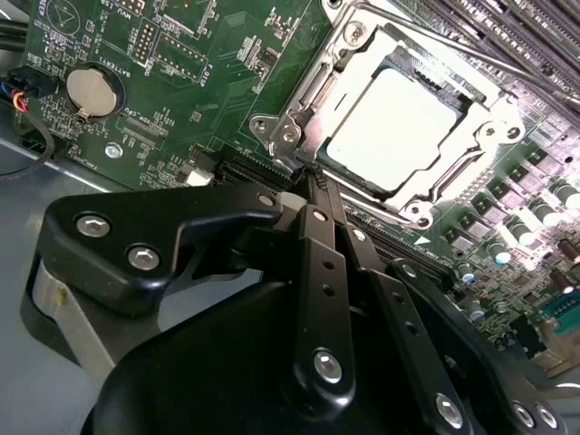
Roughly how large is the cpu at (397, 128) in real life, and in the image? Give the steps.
True span ≈ 4.4 cm
Opposite edges: (363, 178), (425, 89)
Apparent span = √((425 − 363)² + (178 − 89)²) = 108 px
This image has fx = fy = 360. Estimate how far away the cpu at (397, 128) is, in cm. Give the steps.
Distance from the camera = focal length × true span ÷ apparent span = 360 × 4.4 ÷ 108 = 14.7 cm
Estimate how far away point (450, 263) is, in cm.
19.8
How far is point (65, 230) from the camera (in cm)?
7.0
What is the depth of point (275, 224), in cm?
11.5
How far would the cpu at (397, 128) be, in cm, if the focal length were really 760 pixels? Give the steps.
Distance from the camera = focal length × true span ÷ apparent span = 760 × 4.4 ÷ 108 = 31.0 cm
